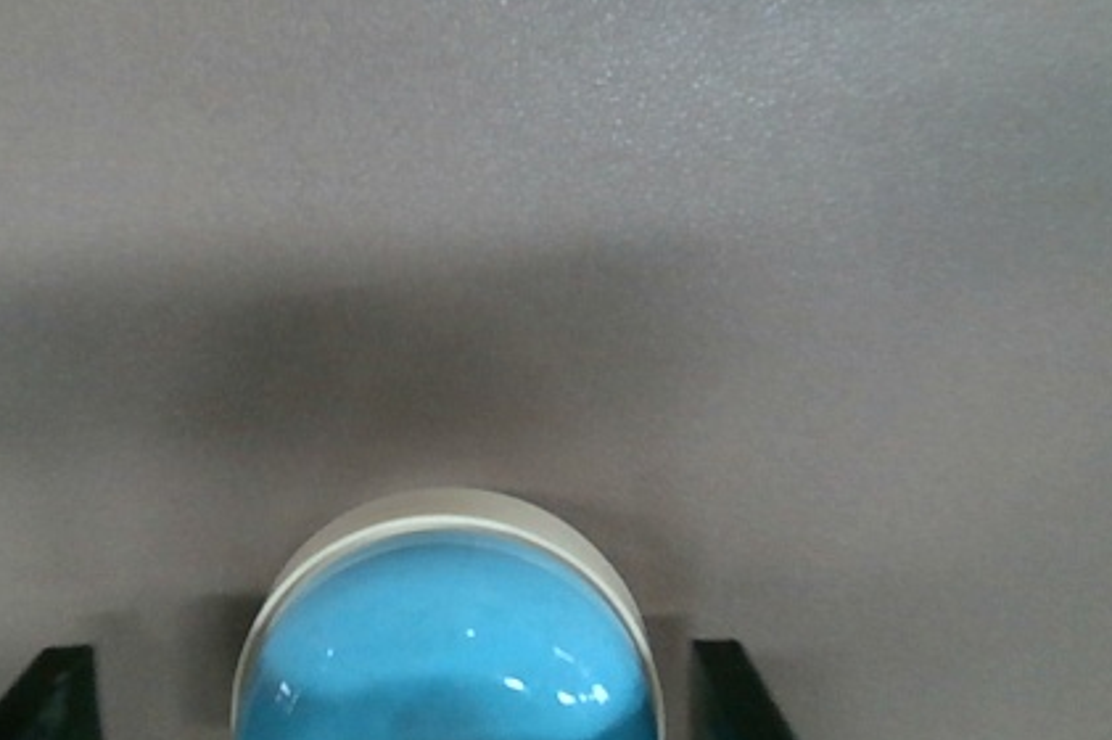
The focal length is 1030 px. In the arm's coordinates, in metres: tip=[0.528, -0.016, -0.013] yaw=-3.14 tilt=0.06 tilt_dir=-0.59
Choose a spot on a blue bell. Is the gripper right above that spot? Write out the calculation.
Blue bell: pixel (445, 712)
Spot straight below the gripper: (392, 664)
Error right in the image ≈ 0.010 m
Error up in the image ≈ 0.010 m (measured in the arm's xy plane; from this camera angle, the point appears below the landing spot)
Image right, in the arm's axes = (cos(yaw), sin(yaw)) = (cos(-3.14), sin(-3.14)) = (-1.000, -0.002)
Image up, in the arm's axes = (-sin(yaw), cos(yaw)) = (0.002, -1.000)
Move = error right × image right + error up × image up = 0.010 × (-1.000, -0.002) + 0.010 × (0.002, -1.000) = (-0.010, -0.010) m
New position = tip + move = (0.528, -0.016) + (-0.010, -0.010) = (0.518, -0.026) m
Length of the move = √((-0.010)² + (-0.010)²) = 0.014 m
Lined up (within 0.02 m)? 0.014 < 0.02, so yes
